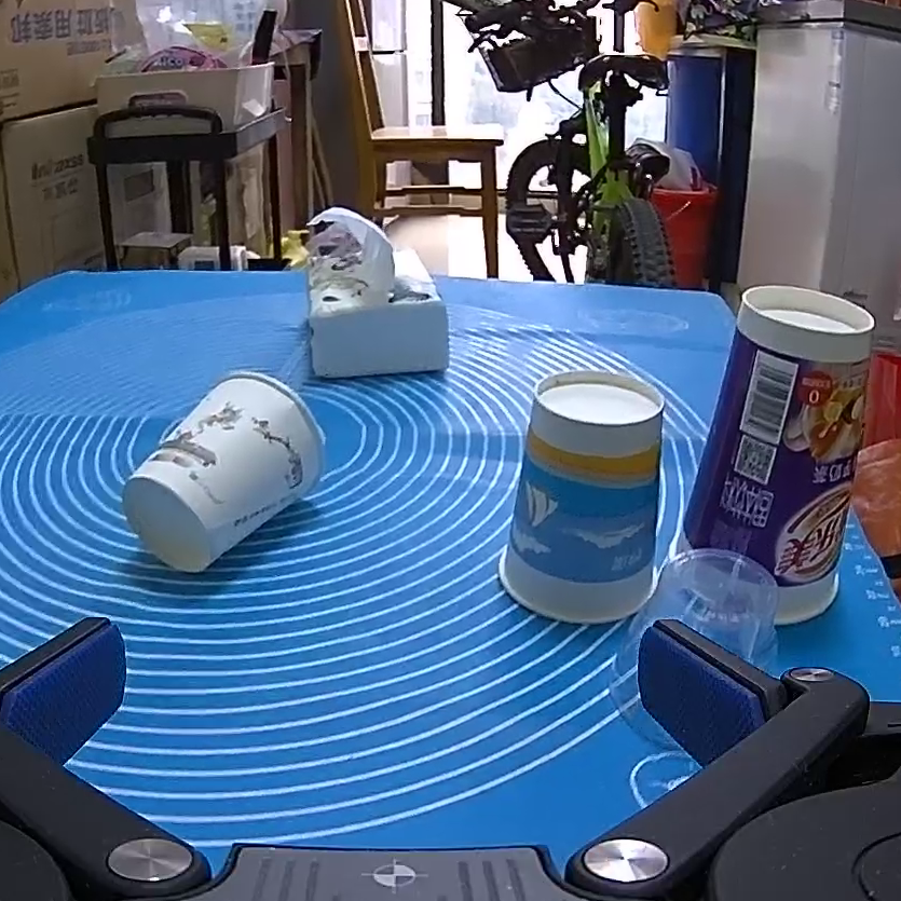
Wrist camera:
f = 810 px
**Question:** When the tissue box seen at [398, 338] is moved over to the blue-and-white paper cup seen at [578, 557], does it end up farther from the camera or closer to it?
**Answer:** closer

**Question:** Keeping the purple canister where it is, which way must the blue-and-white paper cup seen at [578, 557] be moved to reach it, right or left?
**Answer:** right

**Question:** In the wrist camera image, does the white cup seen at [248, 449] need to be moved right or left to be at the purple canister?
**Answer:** right

